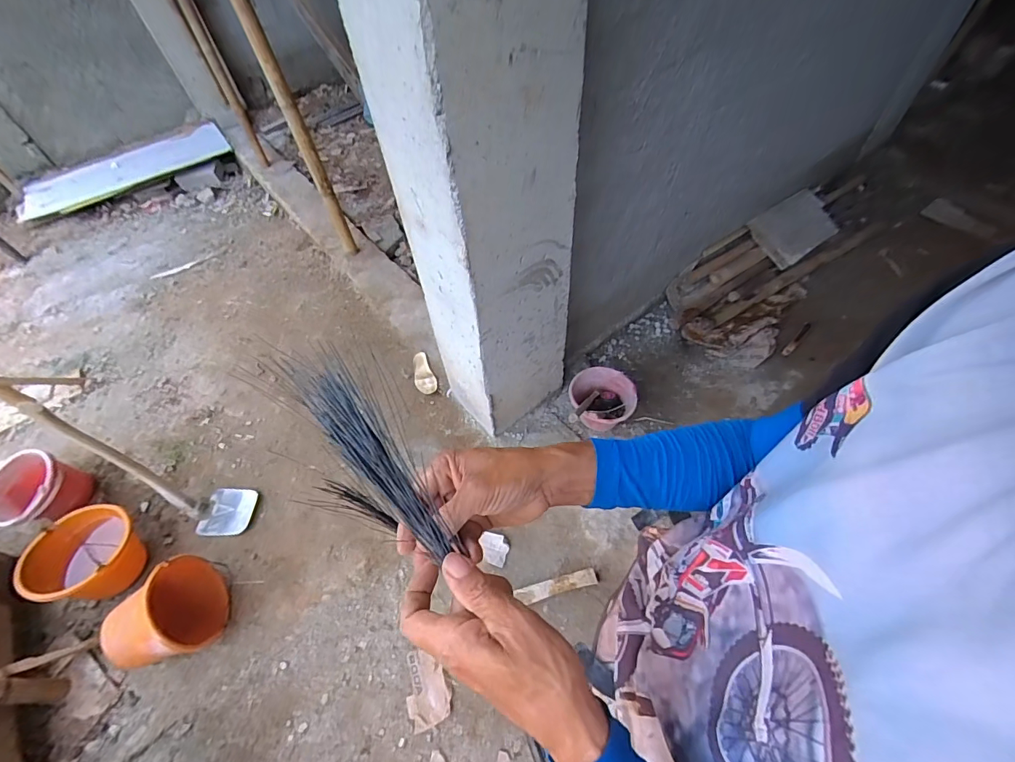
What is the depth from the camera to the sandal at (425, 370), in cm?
181.3
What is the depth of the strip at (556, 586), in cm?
128.7
